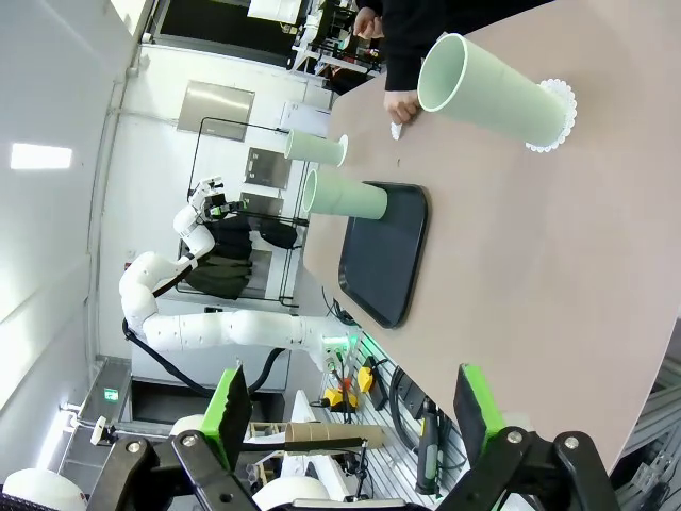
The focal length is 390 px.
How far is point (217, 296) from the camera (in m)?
4.397
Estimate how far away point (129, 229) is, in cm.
414.5
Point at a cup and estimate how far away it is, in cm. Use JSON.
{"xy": [466, 85], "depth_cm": 31.3}
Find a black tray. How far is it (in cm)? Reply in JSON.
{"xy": [381, 249], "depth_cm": 78.3}
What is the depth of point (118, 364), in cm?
451.9
